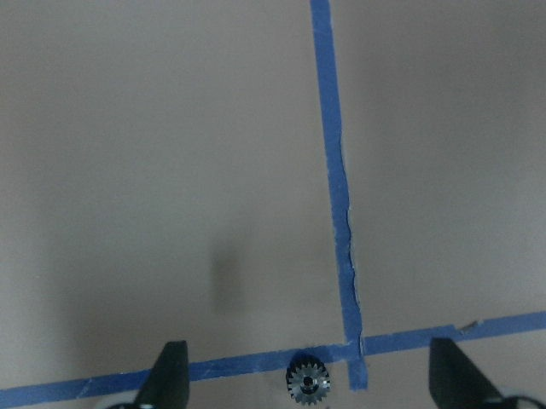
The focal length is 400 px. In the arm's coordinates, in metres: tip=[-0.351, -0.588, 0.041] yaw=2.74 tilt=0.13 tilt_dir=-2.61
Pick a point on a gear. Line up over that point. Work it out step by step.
Gear: pixel (308, 378)
Going straight down, the gripper lands at: (293, 315)
Error right in the image ≈ 0.007 m
Error up in the image ≈ -0.031 m
Image right, in the arm's axes = (cos(yaw), sin(yaw)) = (cos(2.74), sin(2.74)) = (-0.920, 0.391)
Image up, in the arm's axes = (-sin(yaw), cos(yaw)) = (-0.391, -0.920)
Move = error right × image right + error up × image up = 0.007 × (-0.920, 0.391) + (-0.031) × (-0.391, -0.920) = (0.006, 0.031) m
Goal = tip + move = (-0.351, -0.588) + (0.006, 0.031) = (-0.345, -0.557) m
Distance to move = √(0.006² + 0.031²) = 0.032 m
Lined up to begin with (within 0.02 m)? 0.032 ≥ 0.02, so no
